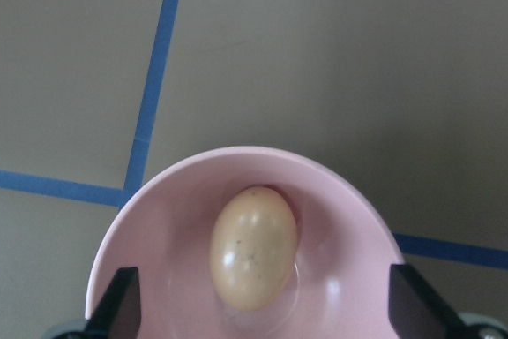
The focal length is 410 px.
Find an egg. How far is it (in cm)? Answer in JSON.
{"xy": [253, 246], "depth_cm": 19.3}
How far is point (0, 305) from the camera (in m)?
0.228
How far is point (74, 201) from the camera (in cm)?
23.7
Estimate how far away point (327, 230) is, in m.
0.205
